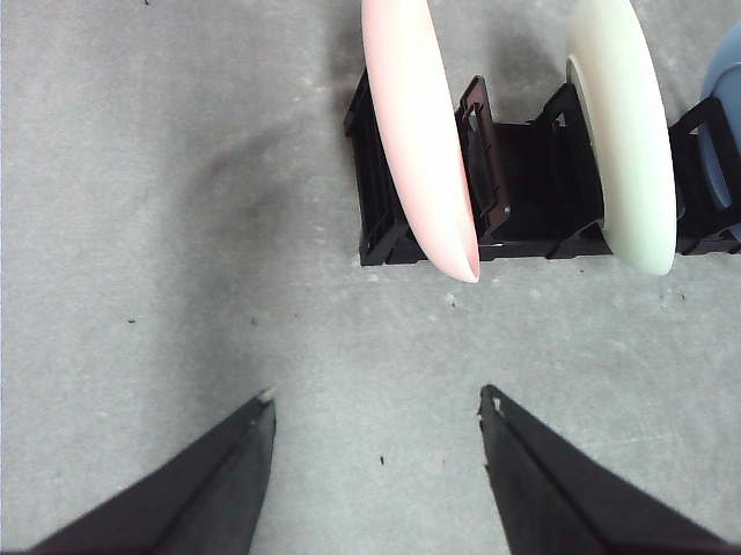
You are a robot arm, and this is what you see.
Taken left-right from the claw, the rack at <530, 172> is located 0.124 meters right.
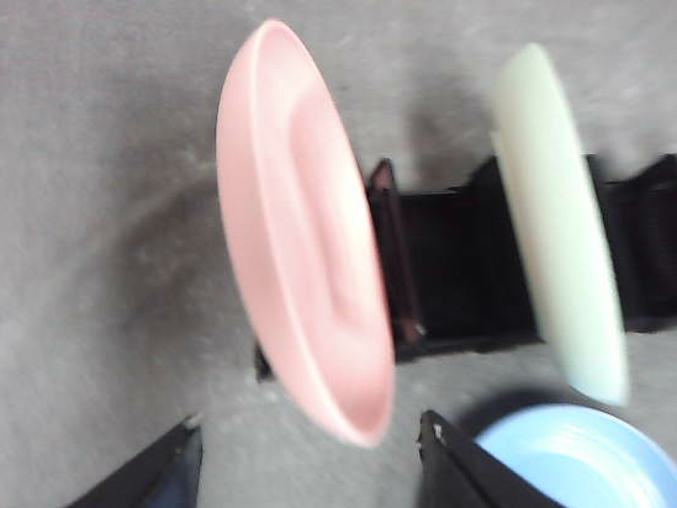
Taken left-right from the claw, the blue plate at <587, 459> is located 0.186 meters right.
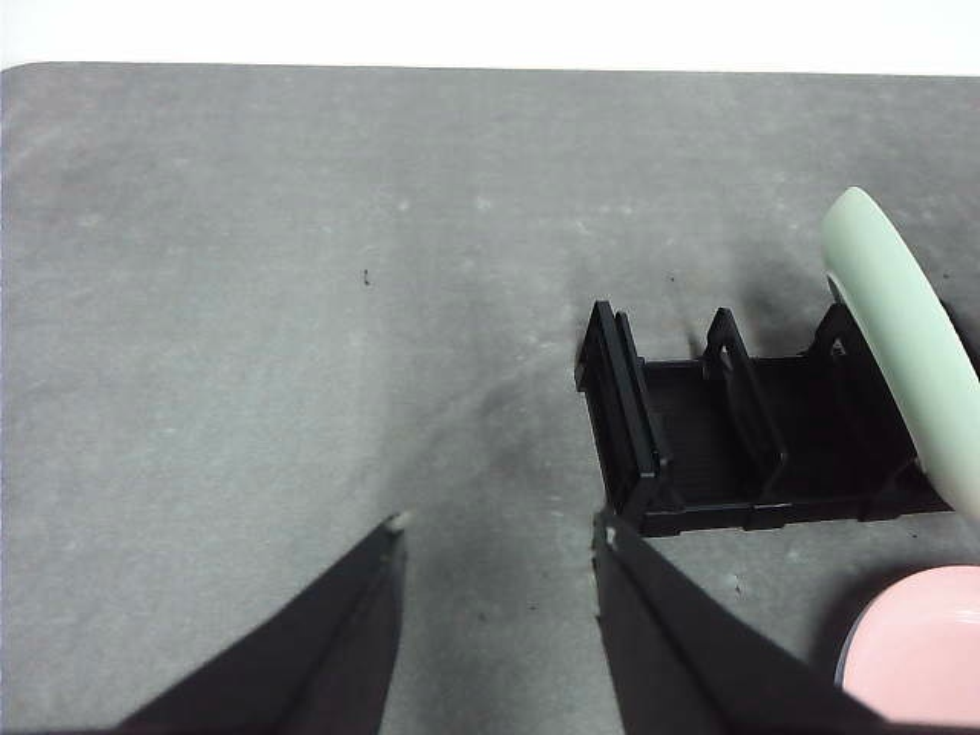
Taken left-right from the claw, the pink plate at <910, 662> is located 0.215 meters right.
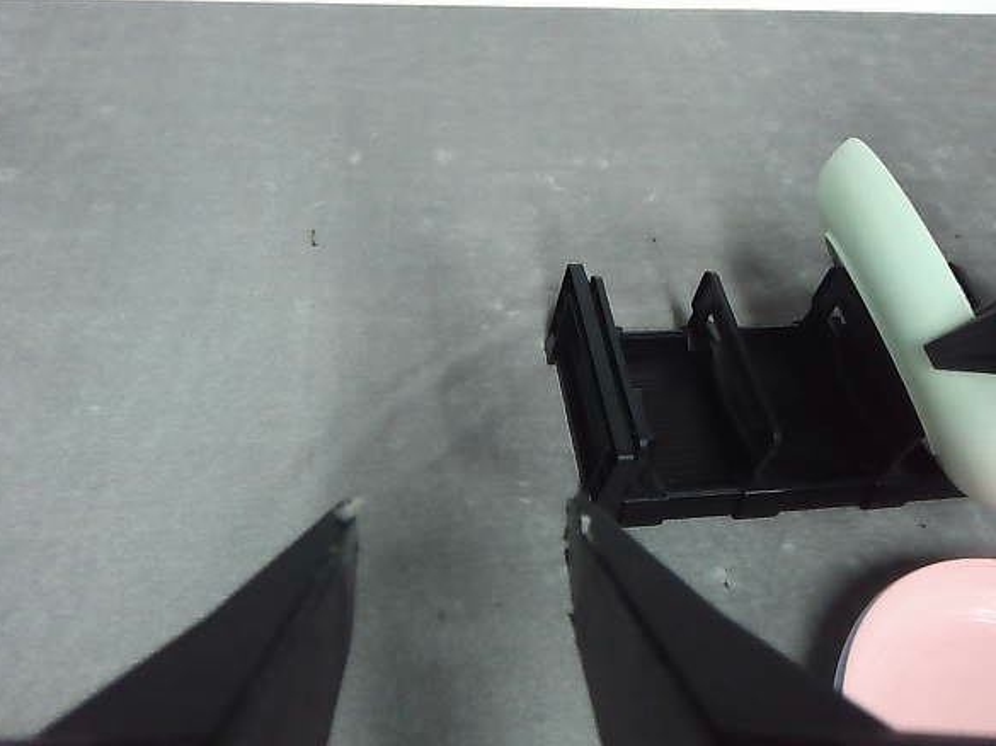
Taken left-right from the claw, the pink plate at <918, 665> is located 0.215 meters right.
